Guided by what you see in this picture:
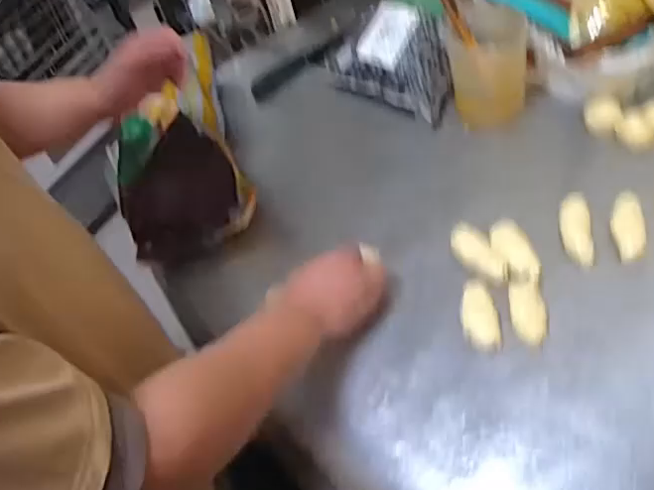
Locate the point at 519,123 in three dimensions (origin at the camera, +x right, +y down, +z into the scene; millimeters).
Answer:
(266, -169, 808)

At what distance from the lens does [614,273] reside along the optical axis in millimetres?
662

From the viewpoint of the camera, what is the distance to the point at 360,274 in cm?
64.8

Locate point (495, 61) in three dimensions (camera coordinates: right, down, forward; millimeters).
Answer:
(220, -244, 766)

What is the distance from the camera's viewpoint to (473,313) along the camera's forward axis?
678 millimetres

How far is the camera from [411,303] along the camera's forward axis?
0.711 meters

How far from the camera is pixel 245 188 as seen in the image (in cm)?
83.6

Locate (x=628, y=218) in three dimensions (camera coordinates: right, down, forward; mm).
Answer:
(361, -27, 674)

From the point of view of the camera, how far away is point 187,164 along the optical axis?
866mm

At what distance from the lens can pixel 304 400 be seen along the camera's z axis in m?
0.705

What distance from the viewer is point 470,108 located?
0.819m

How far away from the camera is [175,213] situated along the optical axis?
2.875 feet
